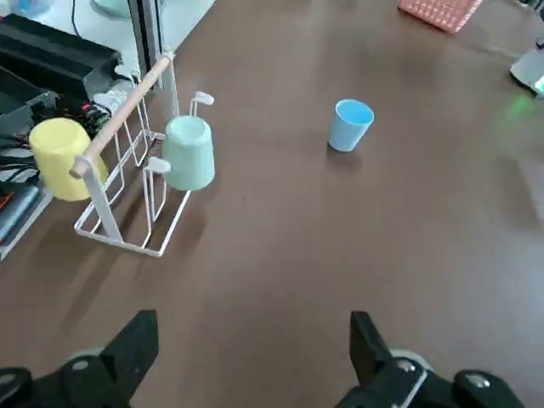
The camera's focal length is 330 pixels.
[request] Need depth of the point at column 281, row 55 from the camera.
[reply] Roughly 33.5 inches
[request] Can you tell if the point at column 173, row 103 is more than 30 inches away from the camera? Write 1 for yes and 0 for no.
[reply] 0
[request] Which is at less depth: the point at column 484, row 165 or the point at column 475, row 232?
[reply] The point at column 475, row 232
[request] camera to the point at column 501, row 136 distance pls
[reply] Roughly 32.2 inches
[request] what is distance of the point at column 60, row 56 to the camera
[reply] Roughly 24.2 inches
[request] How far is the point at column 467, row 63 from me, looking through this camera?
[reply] Roughly 39.9 inches
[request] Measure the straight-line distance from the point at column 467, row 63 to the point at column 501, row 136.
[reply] Roughly 13.2 inches
